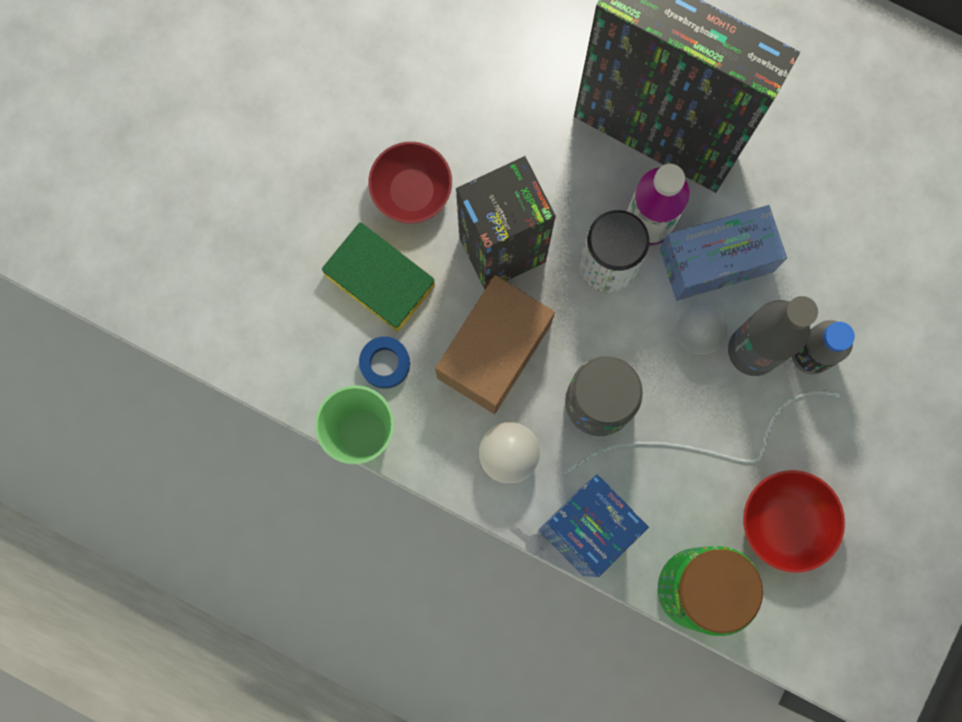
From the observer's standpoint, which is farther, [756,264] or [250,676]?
[250,676]

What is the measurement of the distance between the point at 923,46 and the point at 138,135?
0.92 metres

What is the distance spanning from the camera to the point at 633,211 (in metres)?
1.46

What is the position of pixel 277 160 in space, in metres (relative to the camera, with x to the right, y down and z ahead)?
(-0.235, -0.232, 1.551)

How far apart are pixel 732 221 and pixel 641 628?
863 mm

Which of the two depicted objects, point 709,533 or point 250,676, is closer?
point 709,533

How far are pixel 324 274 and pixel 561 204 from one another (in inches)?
11.14

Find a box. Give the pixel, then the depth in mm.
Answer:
(679, 82), 1311 mm

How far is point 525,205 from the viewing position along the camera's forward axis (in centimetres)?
133.0

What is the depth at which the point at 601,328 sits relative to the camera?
1520 mm

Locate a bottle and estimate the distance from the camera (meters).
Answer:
(660,200), 1.391 meters

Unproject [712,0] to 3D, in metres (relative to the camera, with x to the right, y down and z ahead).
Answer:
(0.273, -0.425, 1.580)

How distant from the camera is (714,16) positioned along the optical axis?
4.093ft

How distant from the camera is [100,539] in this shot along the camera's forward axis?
213.2 cm

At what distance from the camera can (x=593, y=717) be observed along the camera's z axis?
2.09m

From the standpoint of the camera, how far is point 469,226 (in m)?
1.37

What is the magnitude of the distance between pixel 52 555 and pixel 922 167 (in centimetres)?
126.1

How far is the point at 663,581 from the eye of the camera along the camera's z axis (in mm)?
1426

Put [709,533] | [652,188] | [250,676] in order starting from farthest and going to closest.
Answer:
[250,676], [709,533], [652,188]
